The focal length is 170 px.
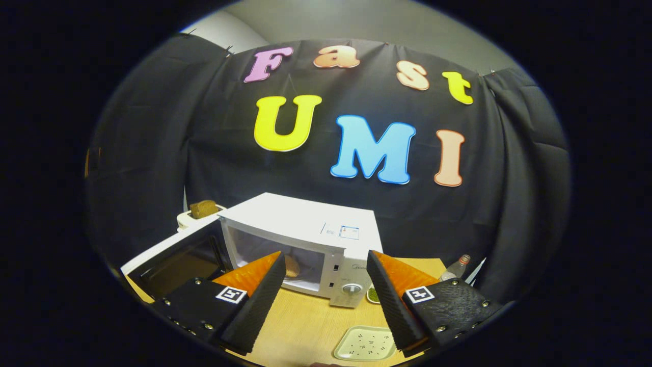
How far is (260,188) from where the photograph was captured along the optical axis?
720mm

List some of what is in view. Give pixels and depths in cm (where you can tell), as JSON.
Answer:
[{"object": "table", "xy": [305, 320]}, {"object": "microwave oven", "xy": [305, 229], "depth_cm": 35.8}, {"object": "empty plate", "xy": [365, 343]}]

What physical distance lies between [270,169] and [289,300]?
594mm

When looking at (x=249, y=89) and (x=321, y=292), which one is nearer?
(x=321, y=292)

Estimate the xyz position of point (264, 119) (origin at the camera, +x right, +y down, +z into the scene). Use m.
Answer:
(-0.290, -0.359, 0.657)

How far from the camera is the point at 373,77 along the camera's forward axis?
59.7 centimetres

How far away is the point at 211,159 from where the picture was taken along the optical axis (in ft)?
2.272

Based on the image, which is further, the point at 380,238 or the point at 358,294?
the point at 380,238

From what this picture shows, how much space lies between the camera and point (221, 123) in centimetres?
66.4

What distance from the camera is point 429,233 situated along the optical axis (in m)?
0.662

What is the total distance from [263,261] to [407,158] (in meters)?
0.696

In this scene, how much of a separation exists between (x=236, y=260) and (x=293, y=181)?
44.1 centimetres

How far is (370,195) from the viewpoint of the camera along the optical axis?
27.00 inches

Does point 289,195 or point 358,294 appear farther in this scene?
point 289,195

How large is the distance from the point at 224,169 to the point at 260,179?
21.7 cm

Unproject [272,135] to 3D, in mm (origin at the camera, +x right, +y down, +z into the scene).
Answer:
(-247, -263, 673)

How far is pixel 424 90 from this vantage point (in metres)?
0.575

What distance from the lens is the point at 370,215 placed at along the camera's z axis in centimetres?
51.0
